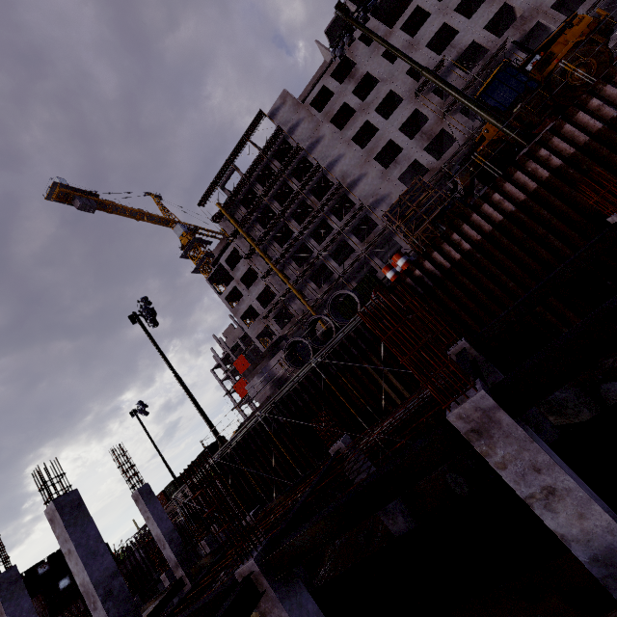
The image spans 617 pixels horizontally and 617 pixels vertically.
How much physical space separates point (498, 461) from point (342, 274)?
1374 inches

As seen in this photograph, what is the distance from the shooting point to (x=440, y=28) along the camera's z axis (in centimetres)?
3394

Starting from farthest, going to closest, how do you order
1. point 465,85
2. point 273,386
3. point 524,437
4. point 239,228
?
point 239,228, point 465,85, point 273,386, point 524,437

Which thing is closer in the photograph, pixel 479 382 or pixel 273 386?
pixel 479 382

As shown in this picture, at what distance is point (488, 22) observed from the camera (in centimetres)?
3203

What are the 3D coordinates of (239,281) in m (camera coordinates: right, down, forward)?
(-10.26, -4.09, 45.91)

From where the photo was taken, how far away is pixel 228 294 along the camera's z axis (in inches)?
1853

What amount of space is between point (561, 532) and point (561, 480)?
24.8 inches

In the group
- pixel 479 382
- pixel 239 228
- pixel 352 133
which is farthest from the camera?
pixel 239 228

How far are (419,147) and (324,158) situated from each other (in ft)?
38.2

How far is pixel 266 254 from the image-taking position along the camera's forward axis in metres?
43.6

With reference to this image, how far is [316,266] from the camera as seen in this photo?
1604 inches

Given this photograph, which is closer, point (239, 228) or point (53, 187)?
point (239, 228)

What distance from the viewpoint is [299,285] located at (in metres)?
41.9

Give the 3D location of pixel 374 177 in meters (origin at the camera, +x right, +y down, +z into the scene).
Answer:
(7.97, -15.77, 37.25)

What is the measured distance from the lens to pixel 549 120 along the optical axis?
934 inches

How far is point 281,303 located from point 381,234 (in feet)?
52.8

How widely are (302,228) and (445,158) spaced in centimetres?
1798

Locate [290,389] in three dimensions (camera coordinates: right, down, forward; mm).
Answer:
(-908, 4147, 15703)

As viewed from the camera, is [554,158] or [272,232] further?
[272,232]

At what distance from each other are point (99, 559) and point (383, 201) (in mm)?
37641

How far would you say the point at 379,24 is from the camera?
3641cm

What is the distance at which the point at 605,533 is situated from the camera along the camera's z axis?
350 cm
